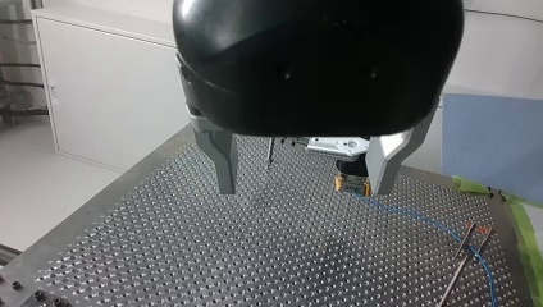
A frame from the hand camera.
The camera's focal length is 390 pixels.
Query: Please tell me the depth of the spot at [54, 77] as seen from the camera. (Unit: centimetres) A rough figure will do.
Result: 182 cm
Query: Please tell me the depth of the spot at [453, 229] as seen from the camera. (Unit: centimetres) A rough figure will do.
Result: 80 cm
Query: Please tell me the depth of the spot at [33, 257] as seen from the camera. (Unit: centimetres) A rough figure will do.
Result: 59 cm
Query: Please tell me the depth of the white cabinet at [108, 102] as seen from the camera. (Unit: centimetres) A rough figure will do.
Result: 180 cm
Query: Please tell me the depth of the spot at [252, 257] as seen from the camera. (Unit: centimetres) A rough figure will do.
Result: 65 cm
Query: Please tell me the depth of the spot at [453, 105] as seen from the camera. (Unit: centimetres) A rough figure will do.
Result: 126 cm
